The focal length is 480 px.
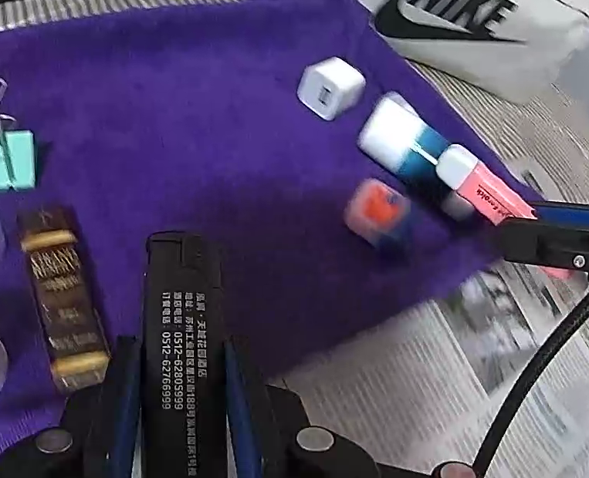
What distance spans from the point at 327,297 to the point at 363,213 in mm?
46

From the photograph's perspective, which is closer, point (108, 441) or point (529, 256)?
point (108, 441)

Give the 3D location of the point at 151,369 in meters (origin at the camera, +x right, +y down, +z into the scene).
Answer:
(-0.034, 0.033, 0.110)

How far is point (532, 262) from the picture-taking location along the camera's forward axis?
178 millimetres

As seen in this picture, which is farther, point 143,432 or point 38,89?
point 38,89

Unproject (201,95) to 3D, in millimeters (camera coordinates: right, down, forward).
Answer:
(-53, -84, 266)

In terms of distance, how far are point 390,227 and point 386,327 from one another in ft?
0.156

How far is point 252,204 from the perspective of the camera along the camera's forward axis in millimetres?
233

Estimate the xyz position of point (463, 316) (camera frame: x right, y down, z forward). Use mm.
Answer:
(94, 41, 246)

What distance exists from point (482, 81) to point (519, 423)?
0.976 feet

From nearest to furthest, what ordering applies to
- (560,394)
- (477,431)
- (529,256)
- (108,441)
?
(108,441) < (529,256) < (477,431) < (560,394)

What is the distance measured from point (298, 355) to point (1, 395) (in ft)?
0.394

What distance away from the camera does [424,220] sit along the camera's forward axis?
268 mm

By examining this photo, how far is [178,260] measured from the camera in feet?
0.414

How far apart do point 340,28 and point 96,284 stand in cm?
25.1

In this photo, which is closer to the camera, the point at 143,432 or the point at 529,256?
the point at 143,432

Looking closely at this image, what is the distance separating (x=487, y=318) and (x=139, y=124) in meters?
0.220

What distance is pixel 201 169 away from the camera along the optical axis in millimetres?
235

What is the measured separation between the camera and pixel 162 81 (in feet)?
0.861

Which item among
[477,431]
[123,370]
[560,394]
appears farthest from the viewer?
[560,394]

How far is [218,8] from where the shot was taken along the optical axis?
10.83 inches

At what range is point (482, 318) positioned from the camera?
25.0cm

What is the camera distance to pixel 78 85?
23.7cm
